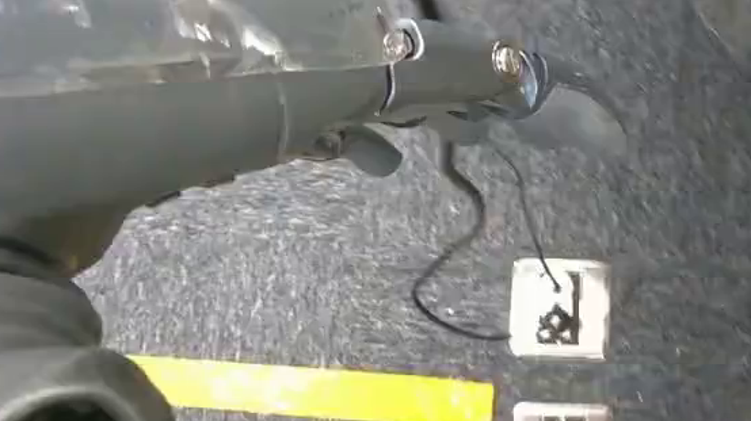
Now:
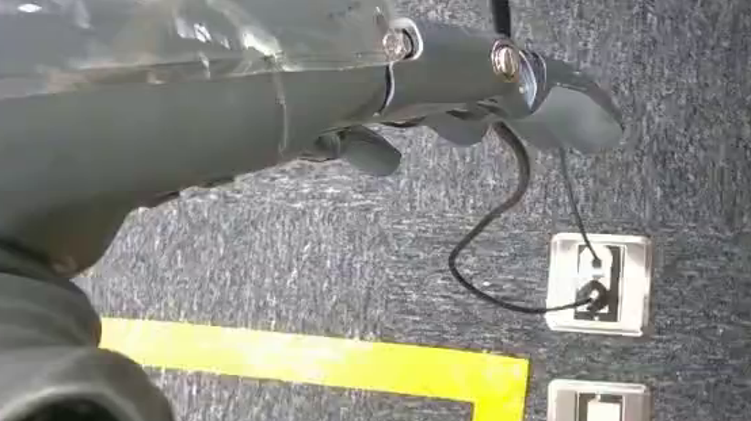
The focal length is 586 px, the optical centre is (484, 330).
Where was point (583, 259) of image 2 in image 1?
[544, 285]
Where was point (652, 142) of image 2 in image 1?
[607, 171]
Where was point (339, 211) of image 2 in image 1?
[303, 241]
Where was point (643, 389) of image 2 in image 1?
[605, 410]
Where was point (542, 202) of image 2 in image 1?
[503, 229]
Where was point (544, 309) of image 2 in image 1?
[507, 334]
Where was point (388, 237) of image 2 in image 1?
[352, 266]
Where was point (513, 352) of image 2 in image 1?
[477, 378]
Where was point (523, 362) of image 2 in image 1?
[489, 386]
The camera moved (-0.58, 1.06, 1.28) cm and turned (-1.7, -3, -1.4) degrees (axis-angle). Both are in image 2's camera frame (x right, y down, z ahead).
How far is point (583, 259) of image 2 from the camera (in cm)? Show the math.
Match in image 1: (544, 285)
Lens distortion: small
With the camera's turn undone = (544, 285) rotated by (1.7, 3, 1.4) degrees = (577, 269)
Parallax in y = 269 − 259 = 10 px
Pixels from centre = 269 − 330 = -61 px
Depth = (focal length × move down − pixels from centre × move ahead) ÷ parallax = (586 × 1.06 − (-61) × 1.28) ÷ 10 = (621.16 − (-78.08)) ÷ 10 = 699.24 ÷ 10 = 69.9 cm
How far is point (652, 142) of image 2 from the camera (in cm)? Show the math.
Match in image 1: (607, 171)
Lens distortion: small
With the camera's turn undone = (607, 171) rotated by (1.7, 3, 1.4) degrees = (645, 154)
Parallax in y = 154 − 142 = 12 px
Pixels from centre = 154 − 330 = -176 px
Depth = (focal length × move down − pixels from centre × move ahead) ÷ parallax = (586 × 1.06 − (-176) × 1.28) ÷ 12 = (621.16 − (-225.28)) ÷ 12 = 846.44 ÷ 12 = 70.5 cm
